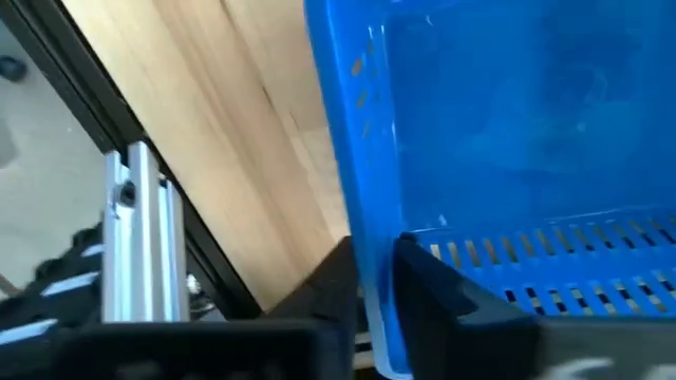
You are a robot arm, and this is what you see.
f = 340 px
the point at (644, 80) distance from viewpoint (centimetres): 11.5
Euclidean the aluminium post located at (133, 243)–the point at (20, 41) (centimetres): 7.7
farther from camera (the point at (247, 90) vs the point at (21, 309)): point at (21, 309)
the aluminium post located at (133, 243) z distance from camera (centimetres): 12.7
measured depth of the point at (20, 41) (centimetres): 11.4
viewer distance to the point at (495, 151) (centimetres): 13.0
measured distance the point at (247, 90) to the point at (21, 309) (centimetres): 24.2
the point at (247, 72) camera distance (centimetres): 12.0
